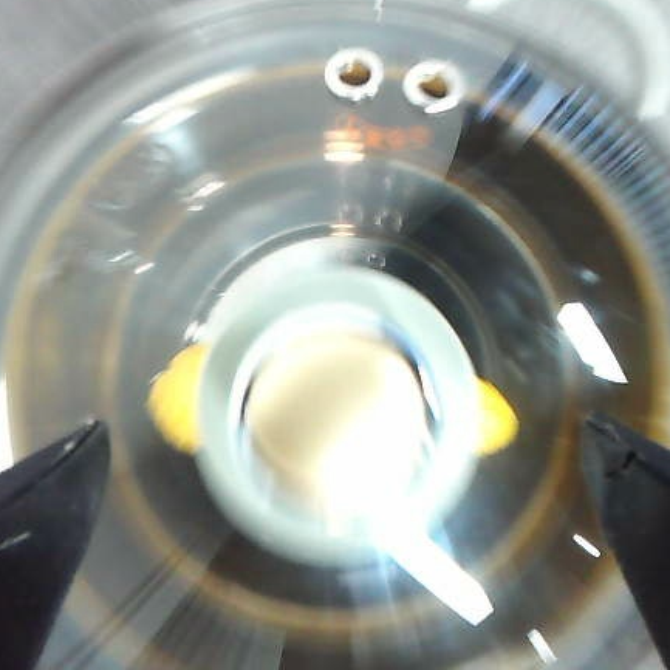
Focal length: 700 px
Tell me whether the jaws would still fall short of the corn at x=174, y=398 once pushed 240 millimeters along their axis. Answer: No.
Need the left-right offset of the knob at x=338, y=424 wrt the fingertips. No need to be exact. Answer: Left: 2 millimeters.
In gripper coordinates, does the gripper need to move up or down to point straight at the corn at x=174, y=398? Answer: Down.
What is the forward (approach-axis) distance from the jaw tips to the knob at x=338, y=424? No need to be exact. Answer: 19 millimeters.
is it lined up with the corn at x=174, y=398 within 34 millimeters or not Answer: No.
